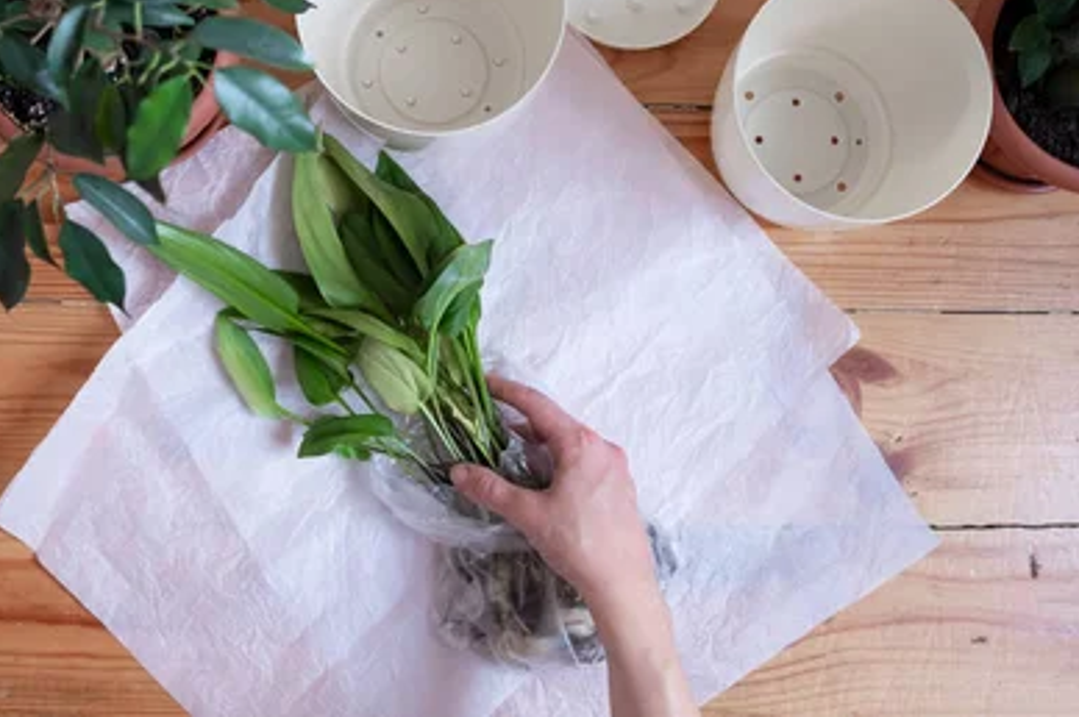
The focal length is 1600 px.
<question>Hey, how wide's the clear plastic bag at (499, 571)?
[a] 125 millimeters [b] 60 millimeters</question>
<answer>a</answer>
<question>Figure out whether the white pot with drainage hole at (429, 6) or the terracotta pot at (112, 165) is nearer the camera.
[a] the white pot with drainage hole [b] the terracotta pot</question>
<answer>b</answer>
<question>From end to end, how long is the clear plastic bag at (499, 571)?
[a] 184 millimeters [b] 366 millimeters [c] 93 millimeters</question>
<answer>a</answer>
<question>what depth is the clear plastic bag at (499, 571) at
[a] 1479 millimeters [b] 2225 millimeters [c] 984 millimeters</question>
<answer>c</answer>
